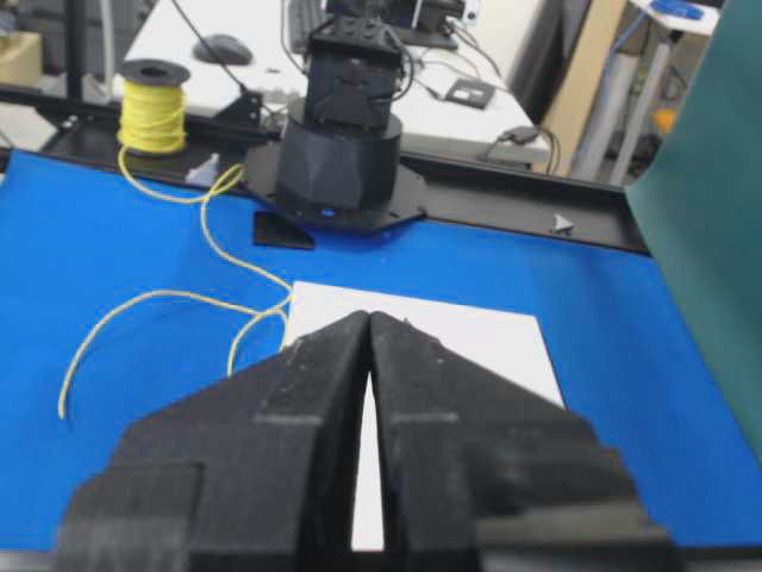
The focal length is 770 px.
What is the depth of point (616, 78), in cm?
240.5
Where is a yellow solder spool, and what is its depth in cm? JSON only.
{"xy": [154, 101], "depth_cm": 79.9}
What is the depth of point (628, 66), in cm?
239.1
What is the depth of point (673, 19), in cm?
221.2
